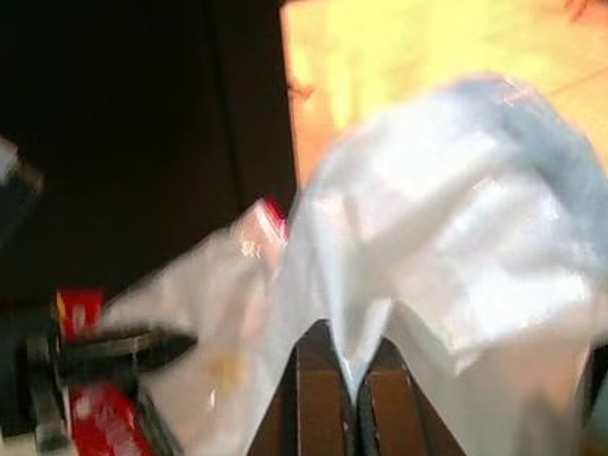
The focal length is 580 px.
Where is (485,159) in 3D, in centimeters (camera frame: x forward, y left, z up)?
(13.5, -4.2, 1.6)

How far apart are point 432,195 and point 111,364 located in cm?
18.2

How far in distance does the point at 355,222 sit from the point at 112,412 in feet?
0.624

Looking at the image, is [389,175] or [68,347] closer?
[389,175]

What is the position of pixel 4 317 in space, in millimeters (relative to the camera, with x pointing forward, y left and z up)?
(244, 130, -39)

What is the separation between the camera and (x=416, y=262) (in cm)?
12.0

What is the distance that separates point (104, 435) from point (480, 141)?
0.214 meters

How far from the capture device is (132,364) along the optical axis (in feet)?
0.841

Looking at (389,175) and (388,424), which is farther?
(389,175)

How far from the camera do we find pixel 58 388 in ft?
0.805

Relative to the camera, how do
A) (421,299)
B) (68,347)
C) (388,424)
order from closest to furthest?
1. (388,424)
2. (421,299)
3. (68,347)

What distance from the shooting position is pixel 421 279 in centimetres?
11.8

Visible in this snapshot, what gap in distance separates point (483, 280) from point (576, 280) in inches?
0.79

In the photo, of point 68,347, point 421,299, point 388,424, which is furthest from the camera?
point 68,347

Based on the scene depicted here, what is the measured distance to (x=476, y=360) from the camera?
0.391 ft

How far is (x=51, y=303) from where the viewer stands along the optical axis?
0.840ft

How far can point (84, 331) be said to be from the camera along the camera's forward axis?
264 mm

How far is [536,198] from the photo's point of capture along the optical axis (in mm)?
131

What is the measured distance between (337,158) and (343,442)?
0.084m

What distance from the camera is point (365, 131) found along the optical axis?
15.0cm

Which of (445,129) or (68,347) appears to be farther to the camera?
(68,347)

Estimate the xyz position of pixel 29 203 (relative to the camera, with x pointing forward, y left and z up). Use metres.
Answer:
(0.224, 0.108, 0.009)
